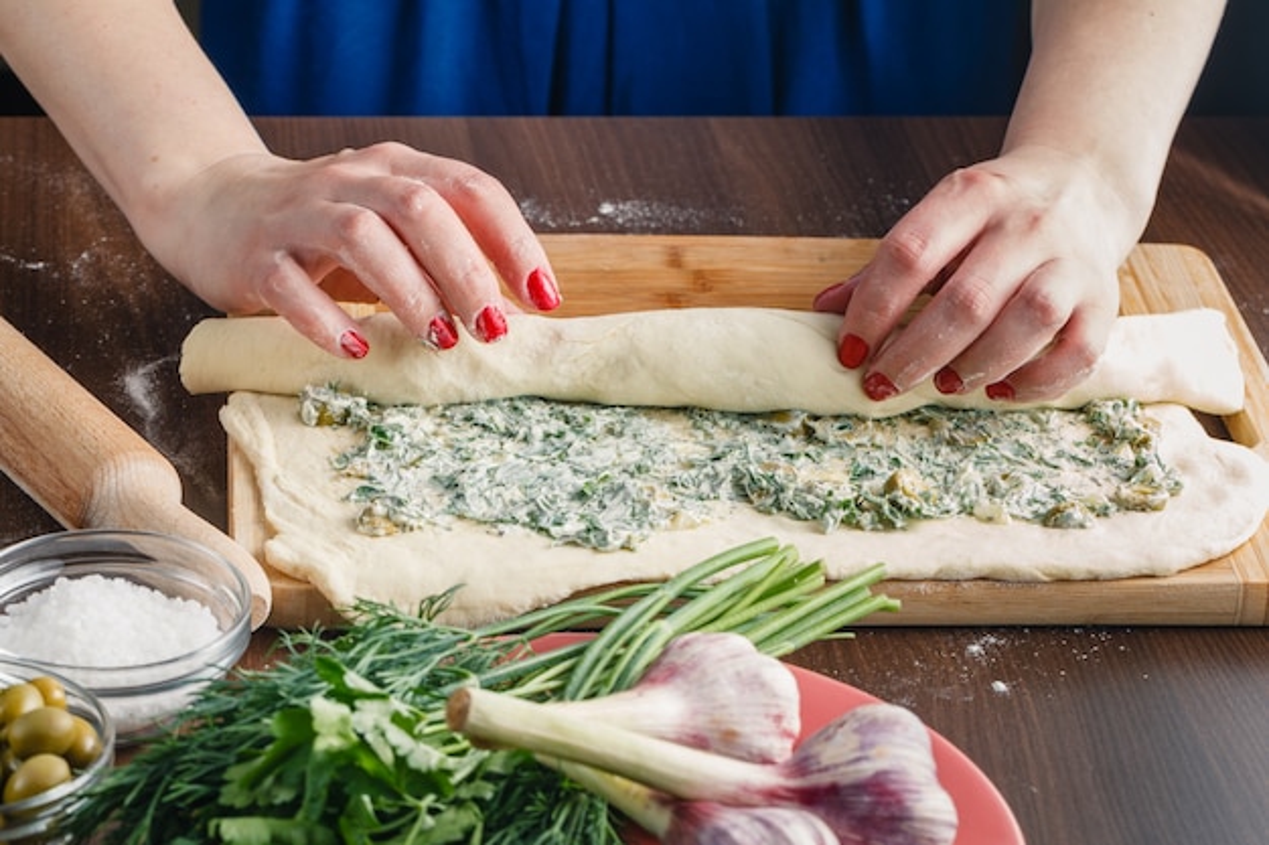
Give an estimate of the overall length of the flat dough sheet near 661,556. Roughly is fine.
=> about 36cm
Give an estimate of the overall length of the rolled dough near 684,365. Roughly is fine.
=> about 42cm
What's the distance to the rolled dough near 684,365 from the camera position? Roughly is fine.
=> about 105cm
